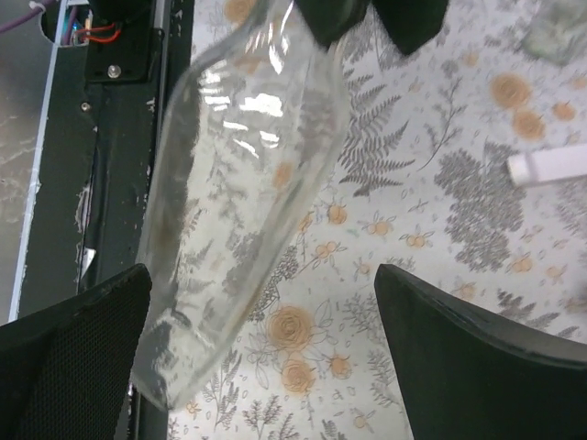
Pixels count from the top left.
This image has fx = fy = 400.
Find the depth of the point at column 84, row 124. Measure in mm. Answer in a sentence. From where the picture was taken, the point at column 84, row 124 is about 414mm away.
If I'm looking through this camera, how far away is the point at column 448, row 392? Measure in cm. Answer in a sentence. The point at column 448, row 392 has a depth from the camera of 9.5cm.
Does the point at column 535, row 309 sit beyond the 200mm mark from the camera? Yes.
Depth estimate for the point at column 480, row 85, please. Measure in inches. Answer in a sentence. The estimated depth of the point at column 480, row 85 from the camera is 16.7in.
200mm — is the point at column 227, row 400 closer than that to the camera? No.
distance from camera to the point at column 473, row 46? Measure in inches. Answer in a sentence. Measured from the camera, the point at column 473, row 46 is 17.2in away.
